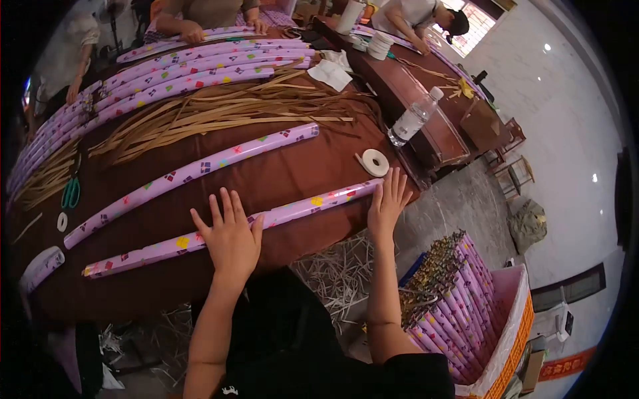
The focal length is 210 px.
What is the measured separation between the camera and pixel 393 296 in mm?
374

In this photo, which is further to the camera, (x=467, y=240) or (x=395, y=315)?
(x=467, y=240)

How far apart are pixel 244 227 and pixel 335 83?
0.558 meters

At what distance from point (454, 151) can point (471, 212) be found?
1776mm

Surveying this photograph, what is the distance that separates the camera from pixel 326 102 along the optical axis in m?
0.535

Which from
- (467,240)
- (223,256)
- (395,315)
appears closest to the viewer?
(223,256)

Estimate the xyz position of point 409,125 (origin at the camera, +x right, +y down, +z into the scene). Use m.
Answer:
(0.251, -0.206, 0.502)

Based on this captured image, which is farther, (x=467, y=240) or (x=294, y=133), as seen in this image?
(x=467, y=240)

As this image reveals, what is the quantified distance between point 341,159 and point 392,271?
0.921 feet

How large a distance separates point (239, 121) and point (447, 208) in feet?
6.251

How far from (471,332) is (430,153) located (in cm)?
69.1

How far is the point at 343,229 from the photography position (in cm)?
42.0

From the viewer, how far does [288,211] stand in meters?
0.368

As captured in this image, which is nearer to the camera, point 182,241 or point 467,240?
point 182,241

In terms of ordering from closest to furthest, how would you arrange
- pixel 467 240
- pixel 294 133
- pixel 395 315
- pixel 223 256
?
pixel 223 256
pixel 395 315
pixel 294 133
pixel 467 240

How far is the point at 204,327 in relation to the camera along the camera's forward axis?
0.246 meters

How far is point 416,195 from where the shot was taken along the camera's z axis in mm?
533

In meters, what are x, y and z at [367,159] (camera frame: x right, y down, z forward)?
(0.121, -0.103, 0.503)

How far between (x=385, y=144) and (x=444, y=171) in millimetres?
1085

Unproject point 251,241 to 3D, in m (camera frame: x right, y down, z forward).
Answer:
(-0.109, 0.066, 0.311)

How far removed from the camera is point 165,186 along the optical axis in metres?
0.306

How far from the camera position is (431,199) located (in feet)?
5.415

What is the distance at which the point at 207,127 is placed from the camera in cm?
40.0
